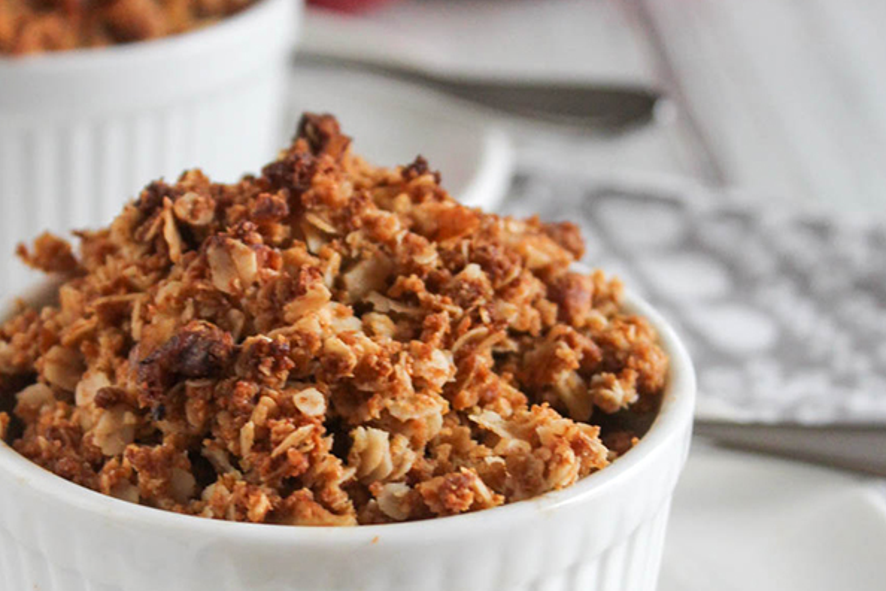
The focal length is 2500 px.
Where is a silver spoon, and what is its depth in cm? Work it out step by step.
Pixel: (478, 84)
Edges: (302, 36), (660, 120)
Span in the image = sqrt((660 - 302)^2 + (120 - 36)^2) = 368 px
Physical span ≈ 7.2 cm
Depth = focal length * physical span / span in the image = 2500 * 7.2 / 368 = 48.9 cm
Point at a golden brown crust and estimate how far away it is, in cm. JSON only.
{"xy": [322, 348], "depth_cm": 28.7}
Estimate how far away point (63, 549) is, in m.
0.286
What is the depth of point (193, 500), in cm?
28.6
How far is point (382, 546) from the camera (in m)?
0.274
